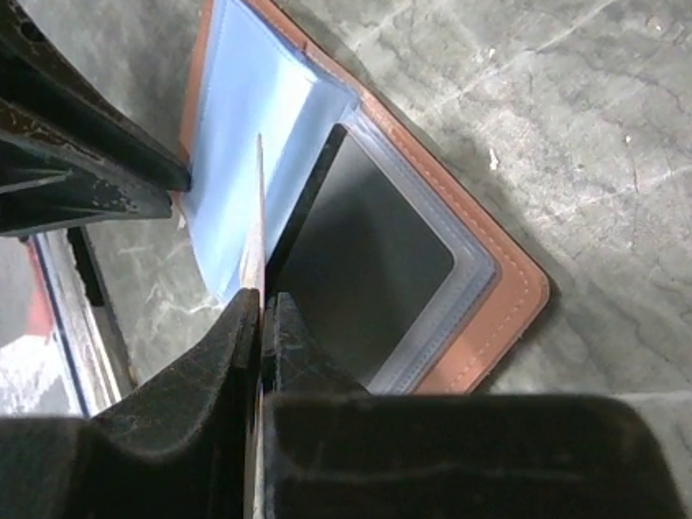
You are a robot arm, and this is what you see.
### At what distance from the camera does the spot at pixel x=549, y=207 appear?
14.0cm

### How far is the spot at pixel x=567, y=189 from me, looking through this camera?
13.6cm

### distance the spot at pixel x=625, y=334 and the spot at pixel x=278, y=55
12.1cm

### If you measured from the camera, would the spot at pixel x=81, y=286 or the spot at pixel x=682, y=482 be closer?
the spot at pixel x=682, y=482

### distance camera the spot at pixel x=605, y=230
13.1cm

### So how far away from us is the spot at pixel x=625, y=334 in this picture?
13.1cm

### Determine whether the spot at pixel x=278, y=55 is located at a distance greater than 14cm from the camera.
yes

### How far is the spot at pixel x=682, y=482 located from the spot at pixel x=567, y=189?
5.9cm

